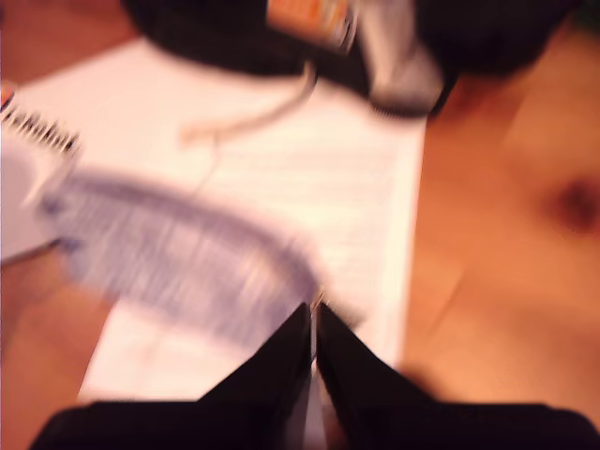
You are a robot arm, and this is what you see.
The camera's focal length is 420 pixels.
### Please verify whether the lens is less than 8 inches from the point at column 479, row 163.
no

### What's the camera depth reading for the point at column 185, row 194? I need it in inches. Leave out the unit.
13.4

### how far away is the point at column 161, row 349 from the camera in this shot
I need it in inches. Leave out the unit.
11.4

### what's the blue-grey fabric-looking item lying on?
white paper

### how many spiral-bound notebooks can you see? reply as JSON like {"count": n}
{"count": 1}

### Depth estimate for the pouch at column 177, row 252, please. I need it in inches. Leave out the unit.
12.5

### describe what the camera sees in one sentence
A blurry view past dark gripper fingers of a wooden surface with white paper, a blue-grey fabric-looking item, part of a spiral-bound notebook and a black item at the top.

